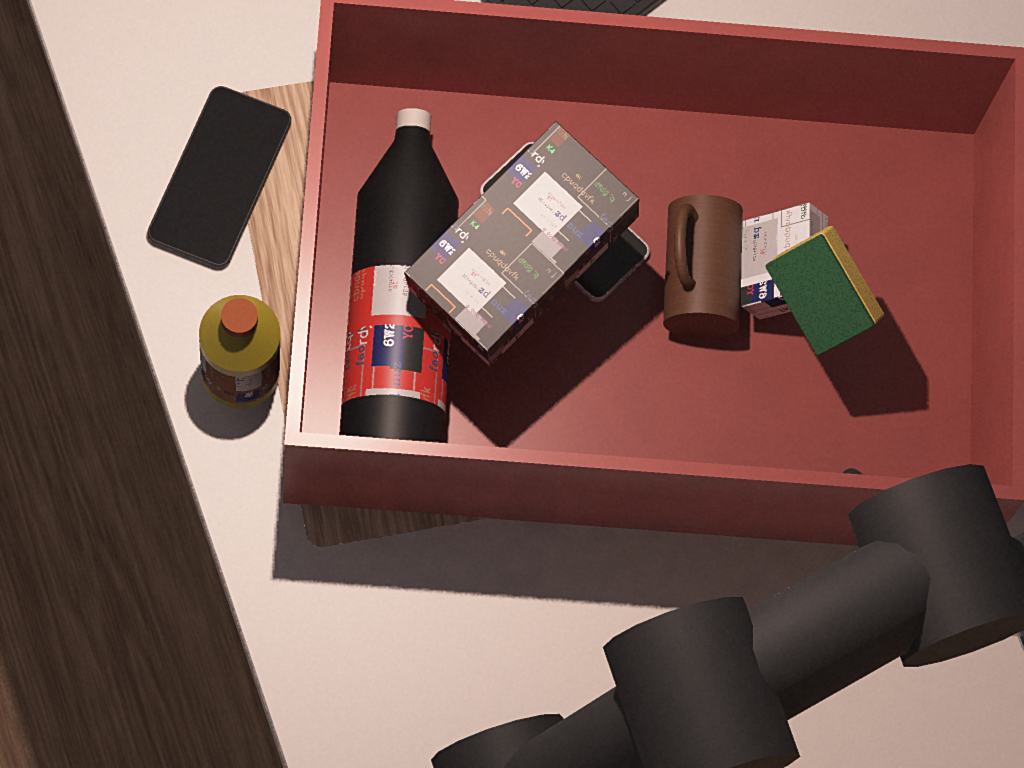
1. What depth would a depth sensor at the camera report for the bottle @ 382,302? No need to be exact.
9 ft.
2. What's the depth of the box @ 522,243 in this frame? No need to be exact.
9 ft.
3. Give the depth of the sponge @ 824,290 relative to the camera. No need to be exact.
9 ft.
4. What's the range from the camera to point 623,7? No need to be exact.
9 ft.
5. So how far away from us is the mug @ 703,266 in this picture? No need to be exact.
9 ft.
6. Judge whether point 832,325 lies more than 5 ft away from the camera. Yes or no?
Yes.
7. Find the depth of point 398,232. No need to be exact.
9 ft.
